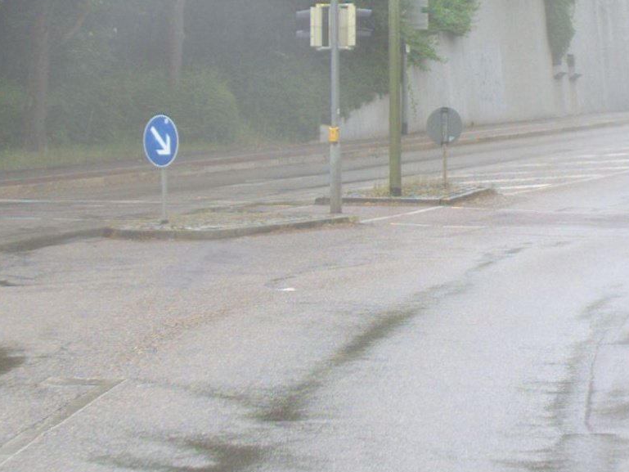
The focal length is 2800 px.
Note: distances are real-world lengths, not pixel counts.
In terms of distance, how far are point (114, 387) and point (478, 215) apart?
72.6 ft

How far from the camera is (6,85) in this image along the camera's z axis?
184 feet

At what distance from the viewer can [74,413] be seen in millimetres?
15447

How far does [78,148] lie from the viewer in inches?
2323

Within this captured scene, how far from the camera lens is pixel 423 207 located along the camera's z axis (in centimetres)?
4063

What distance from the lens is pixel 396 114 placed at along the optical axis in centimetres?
6941

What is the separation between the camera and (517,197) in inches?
1708

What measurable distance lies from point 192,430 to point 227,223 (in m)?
19.5

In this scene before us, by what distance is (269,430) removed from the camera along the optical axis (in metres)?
15.0

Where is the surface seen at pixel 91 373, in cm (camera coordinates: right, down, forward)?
(-141, 87, 1775)

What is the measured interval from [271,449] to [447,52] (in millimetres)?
59712

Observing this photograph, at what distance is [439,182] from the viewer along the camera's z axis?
144ft

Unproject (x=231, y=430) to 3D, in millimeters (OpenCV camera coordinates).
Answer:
(-439, 1020, 14814)

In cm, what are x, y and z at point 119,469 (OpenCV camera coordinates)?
(-91, 109, 1311)

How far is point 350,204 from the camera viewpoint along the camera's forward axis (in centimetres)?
4104
